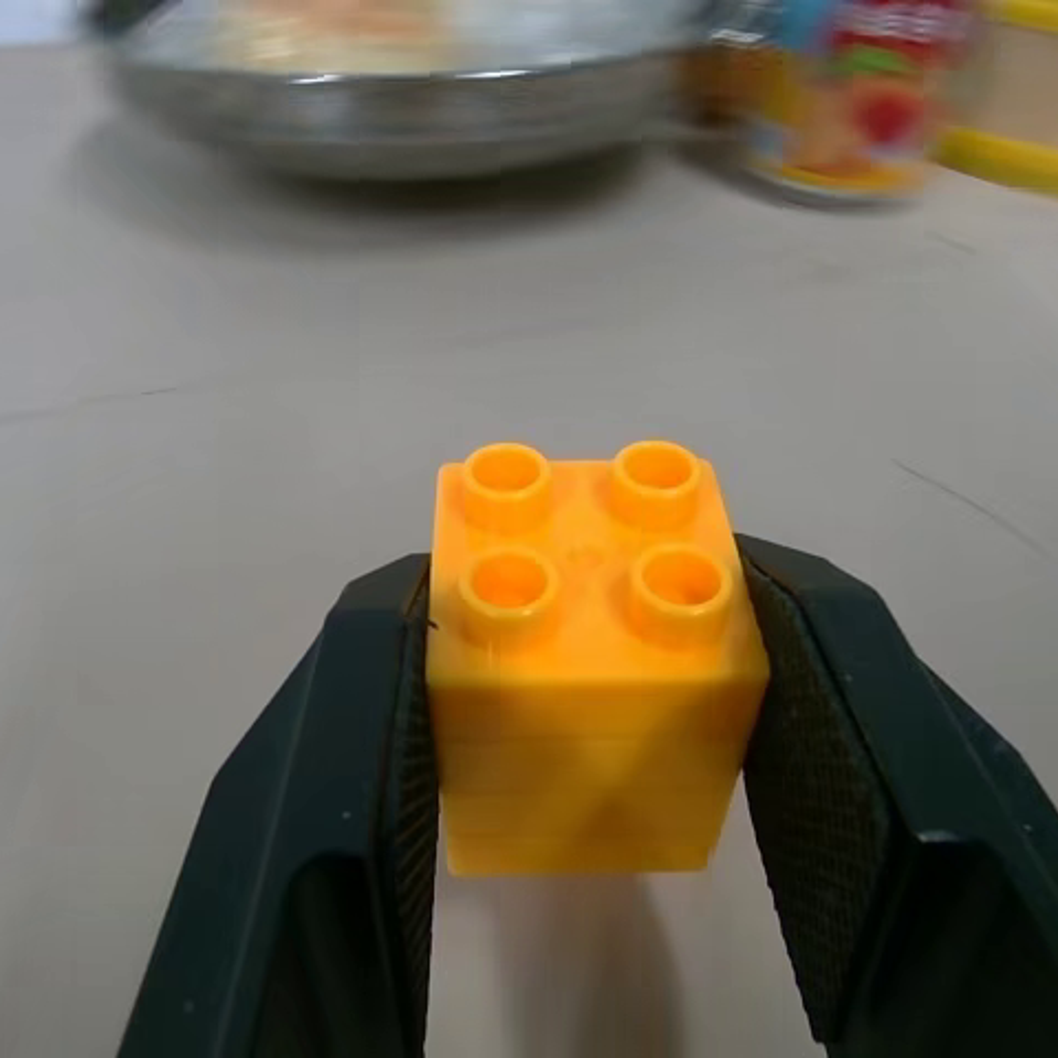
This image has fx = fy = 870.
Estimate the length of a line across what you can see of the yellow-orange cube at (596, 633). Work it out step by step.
Physical size ≈ 4.9 cm
Edges: (593, 459), (601, 871)
Apparent size = sqrt((601 - 593)^2 + (871 - 459)^2) = 412 px
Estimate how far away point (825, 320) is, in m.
0.245
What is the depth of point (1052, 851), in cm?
6.0
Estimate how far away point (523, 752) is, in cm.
9.1
